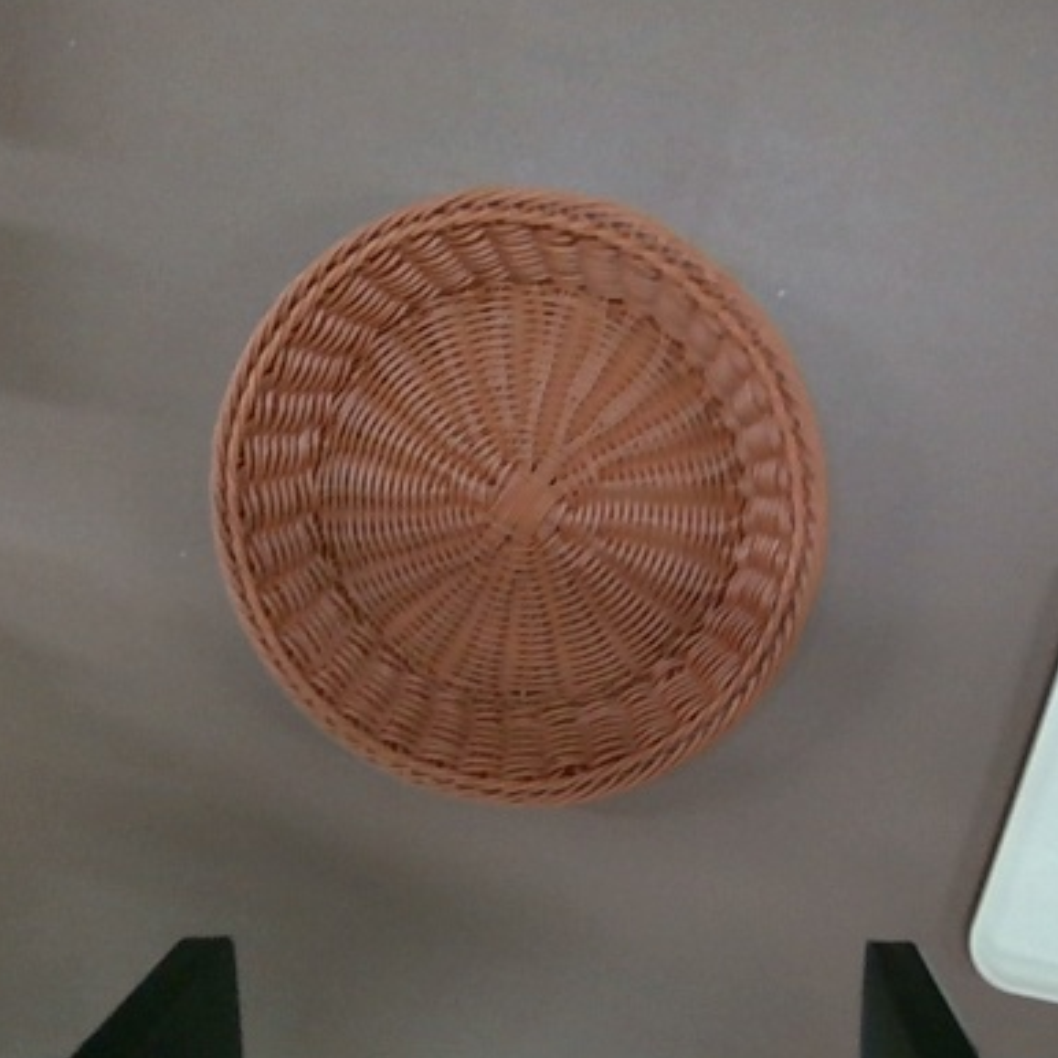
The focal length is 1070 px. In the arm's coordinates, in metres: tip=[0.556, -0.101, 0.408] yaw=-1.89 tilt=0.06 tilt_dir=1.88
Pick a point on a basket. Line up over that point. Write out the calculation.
Basket: at (524, 470)
Where the gripper would land: (645, 563)
Offset right in the image ≈ -0.061 m
Offset up in the image ≈ 0.049 m
Image right, in the arm's axes = (cos(yaw), sin(yaw)) = (cos(-1.89), sin(-1.89)) = (-0.314, -0.949)
Image up, in the arm's axes = (-sin(yaw), cos(yaw)) = (0.949, -0.314)
Move = offset right × image right + offset up × image up = -0.061 × (-0.314, -0.949) + 0.049 × (0.949, -0.314) = (0.066, 0.043) m
Goal = tip + move = (0.556, -0.101) + (0.066, 0.043) = (0.622, -0.058) m
Distance to move = √(0.066² + 0.043²) = 0.079 m
Already lined up (within 0.02 m)? 0.079 ≥ 0.02, so no
